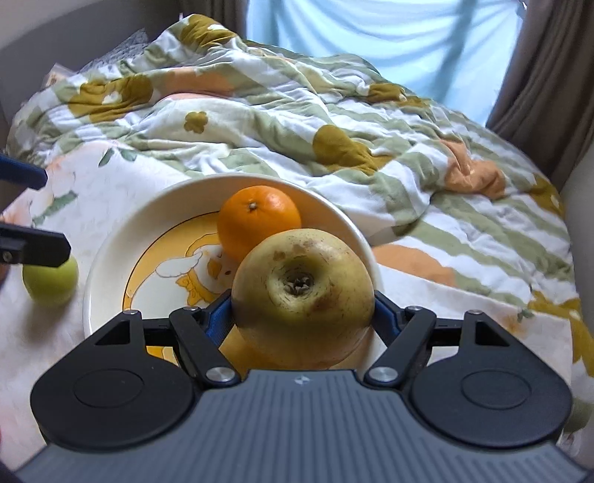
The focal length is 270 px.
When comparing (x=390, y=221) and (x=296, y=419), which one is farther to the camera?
(x=390, y=221)

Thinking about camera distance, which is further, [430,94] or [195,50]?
[430,94]

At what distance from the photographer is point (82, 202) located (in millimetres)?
229

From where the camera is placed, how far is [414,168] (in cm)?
52.3

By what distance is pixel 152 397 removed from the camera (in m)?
0.04

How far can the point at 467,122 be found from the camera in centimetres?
84.1

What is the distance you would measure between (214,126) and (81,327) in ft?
1.80

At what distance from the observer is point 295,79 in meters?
0.73

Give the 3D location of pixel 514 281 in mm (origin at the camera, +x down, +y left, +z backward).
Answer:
(94, -379, -377)

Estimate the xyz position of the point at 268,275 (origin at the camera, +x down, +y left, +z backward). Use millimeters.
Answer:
(18, 12, -106)

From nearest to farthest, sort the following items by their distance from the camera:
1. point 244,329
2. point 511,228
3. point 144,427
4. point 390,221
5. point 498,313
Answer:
point 144,427, point 244,329, point 498,313, point 390,221, point 511,228

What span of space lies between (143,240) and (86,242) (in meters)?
0.08

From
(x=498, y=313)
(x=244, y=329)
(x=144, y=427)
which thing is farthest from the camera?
(x=498, y=313)

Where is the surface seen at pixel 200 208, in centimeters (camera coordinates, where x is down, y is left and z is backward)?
(-1.6, 8.3, -21.8)

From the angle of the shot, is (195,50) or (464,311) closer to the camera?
(464,311)

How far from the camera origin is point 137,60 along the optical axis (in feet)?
2.51

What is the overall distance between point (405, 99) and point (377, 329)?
0.95 m

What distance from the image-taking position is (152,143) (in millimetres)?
584

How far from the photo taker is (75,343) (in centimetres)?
14.4

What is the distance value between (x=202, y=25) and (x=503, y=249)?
1179mm

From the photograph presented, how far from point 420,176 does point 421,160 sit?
0.04 meters

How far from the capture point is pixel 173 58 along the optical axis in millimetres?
795

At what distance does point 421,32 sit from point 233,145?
3.323ft
